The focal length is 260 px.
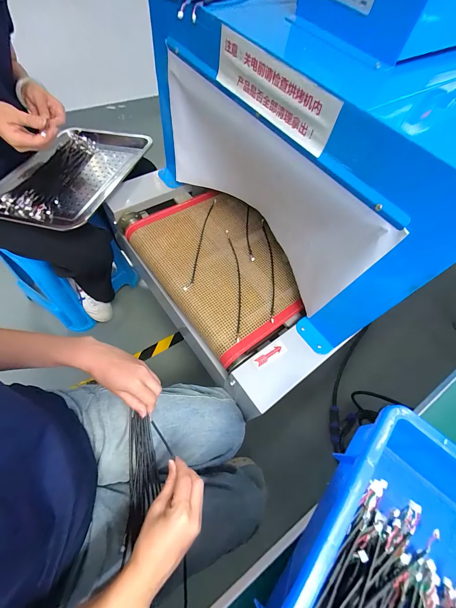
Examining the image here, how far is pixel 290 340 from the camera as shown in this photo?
1.628 feet

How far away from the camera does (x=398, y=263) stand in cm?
31.6

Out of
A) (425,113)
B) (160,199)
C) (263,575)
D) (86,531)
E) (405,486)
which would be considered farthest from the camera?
(160,199)

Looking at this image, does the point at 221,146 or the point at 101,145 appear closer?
the point at 221,146

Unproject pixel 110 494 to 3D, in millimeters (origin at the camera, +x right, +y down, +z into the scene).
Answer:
(-199, 321, 440)

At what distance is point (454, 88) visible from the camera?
1.478 ft

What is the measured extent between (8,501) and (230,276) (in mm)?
453

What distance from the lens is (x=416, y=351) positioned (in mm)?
1102

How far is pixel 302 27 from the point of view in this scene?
388 mm

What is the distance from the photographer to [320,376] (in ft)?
3.598

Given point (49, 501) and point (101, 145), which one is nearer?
point (49, 501)

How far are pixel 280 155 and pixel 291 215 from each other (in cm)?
10.9

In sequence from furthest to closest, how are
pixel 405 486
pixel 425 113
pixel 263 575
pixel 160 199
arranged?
pixel 160 199 → pixel 425 113 → pixel 405 486 → pixel 263 575

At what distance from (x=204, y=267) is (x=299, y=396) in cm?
78.6

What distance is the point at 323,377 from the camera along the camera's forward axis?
1089mm

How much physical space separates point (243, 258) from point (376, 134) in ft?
1.166

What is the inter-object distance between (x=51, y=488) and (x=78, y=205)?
550 millimetres

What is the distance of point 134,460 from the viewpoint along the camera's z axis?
0.440 m

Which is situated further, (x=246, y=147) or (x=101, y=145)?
(x=101, y=145)

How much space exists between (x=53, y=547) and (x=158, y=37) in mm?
811

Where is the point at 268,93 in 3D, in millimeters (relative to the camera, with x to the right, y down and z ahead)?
(53, -275, 342)

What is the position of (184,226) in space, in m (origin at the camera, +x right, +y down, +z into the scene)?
(-0.104, -0.186, 0.624)

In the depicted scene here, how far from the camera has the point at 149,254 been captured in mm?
591
